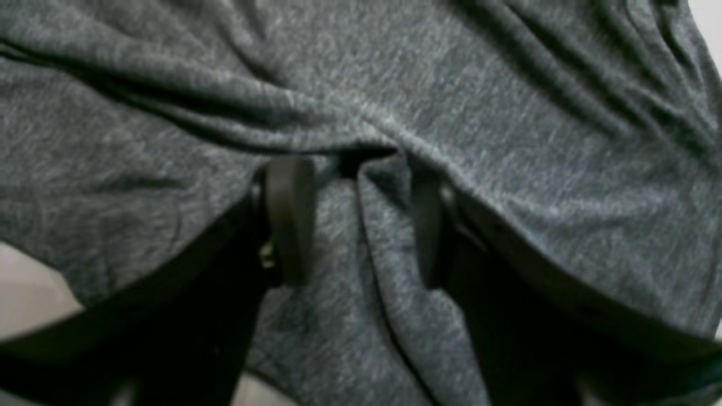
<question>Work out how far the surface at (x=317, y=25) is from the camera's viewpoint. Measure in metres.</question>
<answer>0.167m, roughly.</answer>
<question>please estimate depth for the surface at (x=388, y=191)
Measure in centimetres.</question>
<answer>Roughly 16.0cm.</answer>
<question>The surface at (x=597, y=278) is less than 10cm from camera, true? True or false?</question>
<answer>false</answer>
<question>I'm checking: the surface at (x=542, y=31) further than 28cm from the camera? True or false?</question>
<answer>false</answer>
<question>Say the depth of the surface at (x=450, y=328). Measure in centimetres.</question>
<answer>It's 16.3cm away.</answer>
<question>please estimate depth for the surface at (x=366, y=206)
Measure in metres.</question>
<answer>0.155m, roughly.</answer>
